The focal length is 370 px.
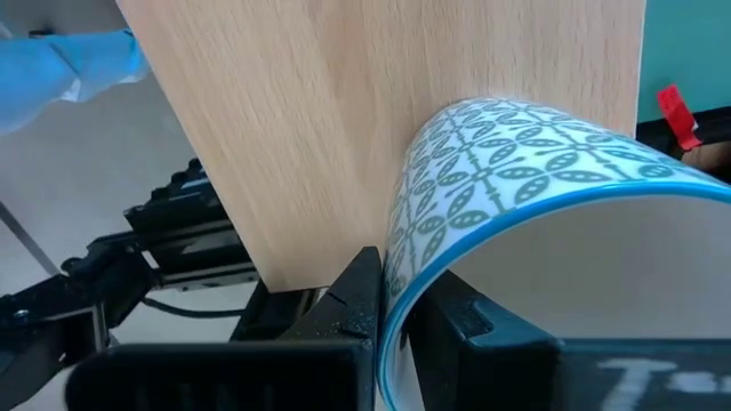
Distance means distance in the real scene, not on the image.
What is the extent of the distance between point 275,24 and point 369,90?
46 millimetres

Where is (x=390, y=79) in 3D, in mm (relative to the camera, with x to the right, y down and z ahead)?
(12, -54, 159)

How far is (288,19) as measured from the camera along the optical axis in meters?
0.148

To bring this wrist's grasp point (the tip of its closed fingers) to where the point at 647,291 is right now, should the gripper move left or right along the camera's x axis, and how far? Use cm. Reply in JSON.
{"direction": "right", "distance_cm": 8.8}

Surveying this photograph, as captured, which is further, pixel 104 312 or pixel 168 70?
pixel 104 312

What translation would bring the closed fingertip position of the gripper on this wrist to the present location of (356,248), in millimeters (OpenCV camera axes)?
(-14, 5, 96)

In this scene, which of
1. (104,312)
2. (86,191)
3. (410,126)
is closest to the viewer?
(410,126)

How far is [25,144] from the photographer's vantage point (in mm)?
1451

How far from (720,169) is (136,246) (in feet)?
1.816

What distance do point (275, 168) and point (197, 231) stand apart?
256mm

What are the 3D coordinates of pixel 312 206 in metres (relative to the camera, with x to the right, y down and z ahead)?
(-0.026, 0.000, 0.193)

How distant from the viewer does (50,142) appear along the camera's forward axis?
143.0 centimetres

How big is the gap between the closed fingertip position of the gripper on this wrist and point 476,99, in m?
0.086

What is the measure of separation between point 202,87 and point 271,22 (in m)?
0.043

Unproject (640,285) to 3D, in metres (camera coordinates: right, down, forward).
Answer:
(0.097, 0.028, 0.129)

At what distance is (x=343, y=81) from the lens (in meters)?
0.160

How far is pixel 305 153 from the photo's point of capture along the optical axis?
0.584 ft

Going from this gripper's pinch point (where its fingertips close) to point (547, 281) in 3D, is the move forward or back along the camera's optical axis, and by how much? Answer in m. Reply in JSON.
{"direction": "forward", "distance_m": 0.034}

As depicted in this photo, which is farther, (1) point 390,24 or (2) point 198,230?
(2) point 198,230

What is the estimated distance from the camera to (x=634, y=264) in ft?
0.424

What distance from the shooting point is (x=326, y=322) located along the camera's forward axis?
63mm

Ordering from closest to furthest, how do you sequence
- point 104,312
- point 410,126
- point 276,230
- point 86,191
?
point 410,126 < point 276,230 < point 104,312 < point 86,191

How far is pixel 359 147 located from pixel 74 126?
1633 mm

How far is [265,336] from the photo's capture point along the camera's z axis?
20.3cm

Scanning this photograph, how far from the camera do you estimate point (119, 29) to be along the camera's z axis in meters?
1.162

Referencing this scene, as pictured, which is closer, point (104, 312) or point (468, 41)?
point (468, 41)

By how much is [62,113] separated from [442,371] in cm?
174.8
